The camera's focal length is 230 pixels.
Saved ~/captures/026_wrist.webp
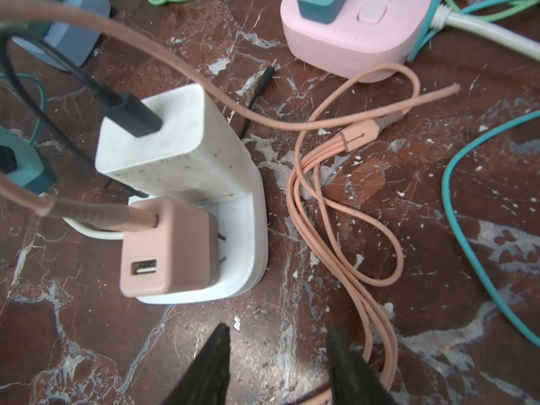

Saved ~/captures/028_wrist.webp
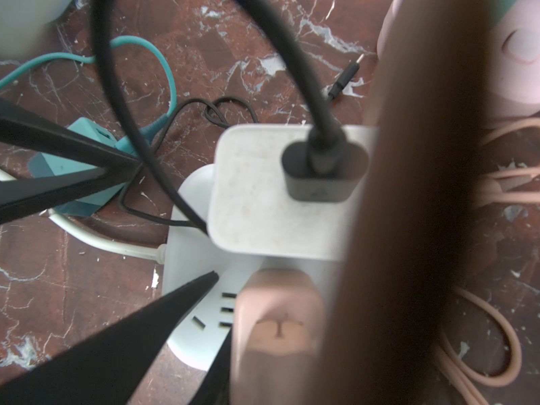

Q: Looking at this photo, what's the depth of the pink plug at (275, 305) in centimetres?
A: Its depth is about 6.2 cm.
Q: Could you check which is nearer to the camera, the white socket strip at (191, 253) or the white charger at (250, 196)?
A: That would be the white charger.
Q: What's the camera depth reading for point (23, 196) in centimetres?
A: Maybe 10.0 cm.
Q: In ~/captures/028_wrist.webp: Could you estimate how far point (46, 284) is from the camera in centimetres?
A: About 16.0 cm from the camera.
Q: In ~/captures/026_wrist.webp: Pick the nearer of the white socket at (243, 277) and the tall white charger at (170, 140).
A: It's the tall white charger.
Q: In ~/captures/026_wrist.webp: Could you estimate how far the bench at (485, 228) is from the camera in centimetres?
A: The bench at (485, 228) sits about 12.8 cm away.
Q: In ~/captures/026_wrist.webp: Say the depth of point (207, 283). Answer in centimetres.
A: 12.4 cm from the camera.
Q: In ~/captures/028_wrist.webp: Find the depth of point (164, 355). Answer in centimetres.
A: Somewhere near 14.2 cm.
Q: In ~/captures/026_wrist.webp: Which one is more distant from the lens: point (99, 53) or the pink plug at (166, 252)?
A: The farther one is point (99, 53).
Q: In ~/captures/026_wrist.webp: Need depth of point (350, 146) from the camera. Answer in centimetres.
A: About 15.5 cm.
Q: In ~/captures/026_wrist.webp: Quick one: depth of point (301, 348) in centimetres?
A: Around 14.4 cm.
